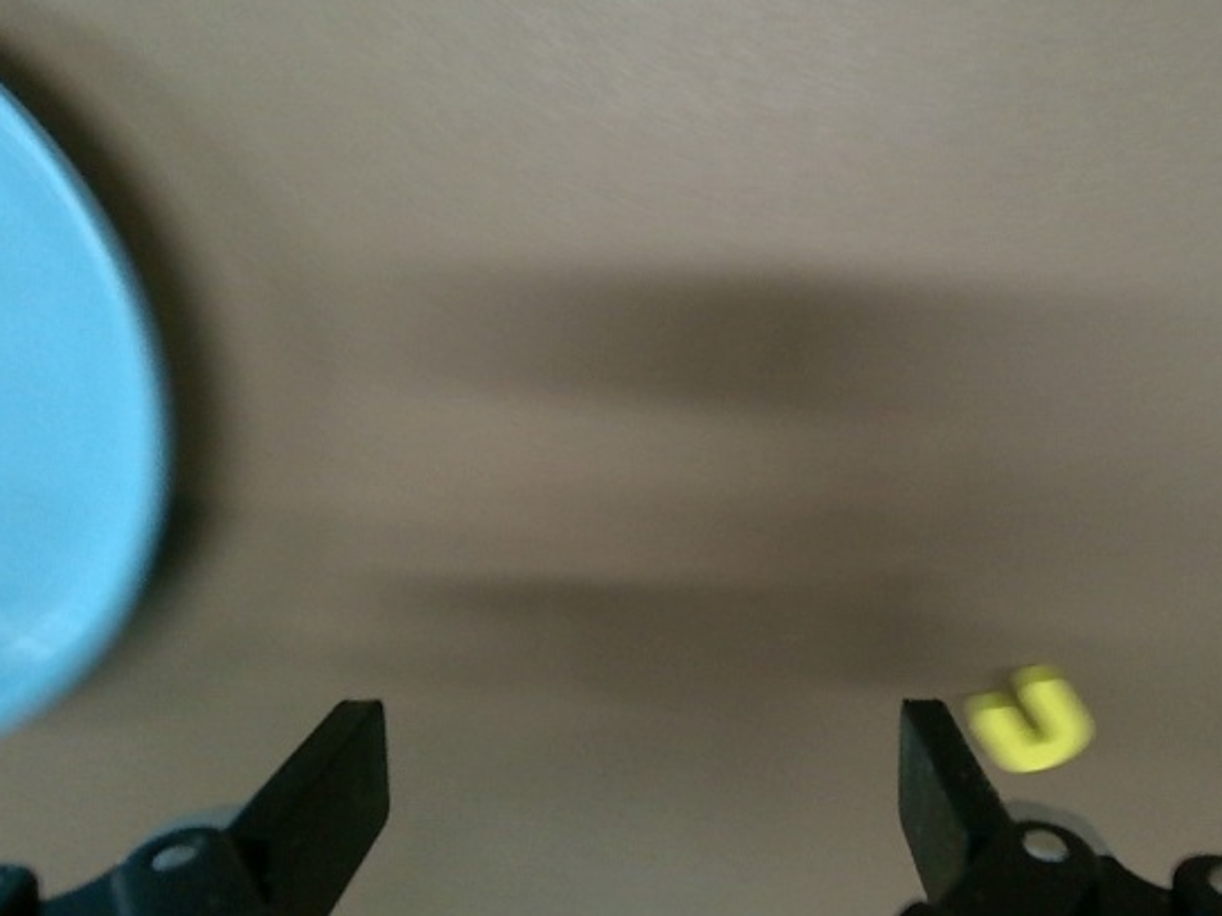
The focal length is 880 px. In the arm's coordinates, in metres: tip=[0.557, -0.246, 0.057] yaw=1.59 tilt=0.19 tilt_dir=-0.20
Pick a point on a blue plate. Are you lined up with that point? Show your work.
Blue plate: pixel (70, 412)
Where the gripper would land: (670, 560)
Gap right in the image: about -0.144 m
Gap up in the image: about 0.044 m
Image right, in the arm's axes = (cos(yaw), sin(yaw)) = (cos(1.59), sin(1.59)) = (-0.019, 1.000)
Image up, in the arm's axes = (-sin(yaw), cos(yaw)) = (-1.000, -0.019)
Move = gap right * image right + gap up * image up = -0.144 * (-0.019, 1.000) + 0.044 * (-1.000, -0.019) = (-0.041, -0.145) m
New position = tip + move = (0.557, -0.246) + (-0.041, -0.145) = (0.516, -0.391) m
Distance to move = sqrt((-0.041)^2 + (-0.145)^2) = 0.151 m
Lined up (within 0.02 m)? 0.151 >= 0.02, so no
